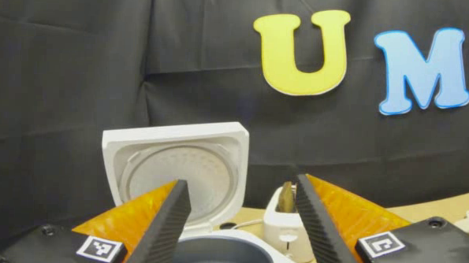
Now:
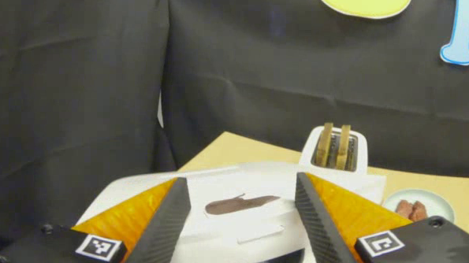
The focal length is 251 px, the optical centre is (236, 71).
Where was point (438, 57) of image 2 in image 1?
[378, 112]
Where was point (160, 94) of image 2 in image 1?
hidden
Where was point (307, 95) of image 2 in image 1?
[273, 165]
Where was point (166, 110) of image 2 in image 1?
hidden
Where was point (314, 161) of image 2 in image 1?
[279, 210]
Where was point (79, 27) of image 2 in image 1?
[73, 119]
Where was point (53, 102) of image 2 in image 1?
[55, 182]
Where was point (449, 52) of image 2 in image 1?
[387, 106]
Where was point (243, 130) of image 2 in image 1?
hidden
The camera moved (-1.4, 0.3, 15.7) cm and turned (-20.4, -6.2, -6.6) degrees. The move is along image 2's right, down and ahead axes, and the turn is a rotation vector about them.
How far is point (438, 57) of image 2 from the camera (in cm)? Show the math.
In image 1: (378, 112)
Lens distortion: too large to triangulate
Depth ≈ 51.8 cm
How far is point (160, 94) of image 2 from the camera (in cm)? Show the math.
In image 1: hidden, so can't triangulate
Depth ≈ 100.8 cm
